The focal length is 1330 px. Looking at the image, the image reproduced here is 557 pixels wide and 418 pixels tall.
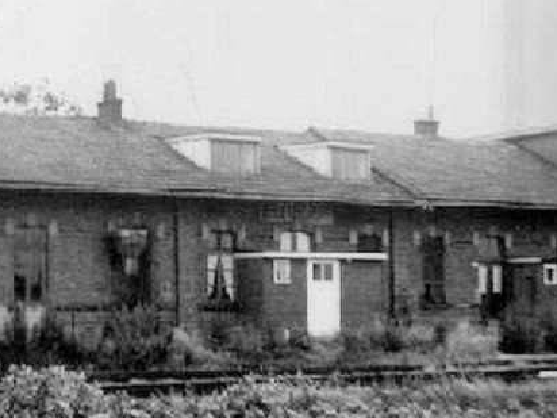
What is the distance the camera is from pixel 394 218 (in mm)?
34961

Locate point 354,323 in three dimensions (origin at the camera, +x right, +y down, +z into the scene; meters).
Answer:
(1.84, 2.78, 32.50)

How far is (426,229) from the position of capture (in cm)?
3556

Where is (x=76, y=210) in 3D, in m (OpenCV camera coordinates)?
(-4.55, 0.03, 29.74)

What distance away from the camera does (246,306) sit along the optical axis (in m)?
31.7

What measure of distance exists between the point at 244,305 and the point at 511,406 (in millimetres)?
17408

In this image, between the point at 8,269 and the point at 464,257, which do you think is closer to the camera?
the point at 8,269

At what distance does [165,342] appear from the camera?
26008 millimetres

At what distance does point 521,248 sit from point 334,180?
629cm

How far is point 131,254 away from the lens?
3018 cm

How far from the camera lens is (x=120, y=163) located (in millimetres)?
31475

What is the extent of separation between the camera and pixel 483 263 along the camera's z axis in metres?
37.0

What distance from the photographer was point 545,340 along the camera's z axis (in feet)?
104

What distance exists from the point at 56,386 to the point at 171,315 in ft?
60.6

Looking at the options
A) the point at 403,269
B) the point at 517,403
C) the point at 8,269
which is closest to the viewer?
the point at 517,403

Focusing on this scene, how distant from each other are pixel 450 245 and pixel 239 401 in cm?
2473

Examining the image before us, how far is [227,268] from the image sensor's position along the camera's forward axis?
105ft

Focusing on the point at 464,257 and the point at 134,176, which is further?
the point at 464,257

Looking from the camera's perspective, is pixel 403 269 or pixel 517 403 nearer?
pixel 517 403

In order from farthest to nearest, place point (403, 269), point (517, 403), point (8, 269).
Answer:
point (403, 269) > point (8, 269) > point (517, 403)

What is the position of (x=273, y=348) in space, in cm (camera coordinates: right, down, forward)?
(-10, 299, 2862)

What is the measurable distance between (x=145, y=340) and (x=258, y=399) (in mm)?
14349

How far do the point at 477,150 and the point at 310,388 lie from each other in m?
28.0
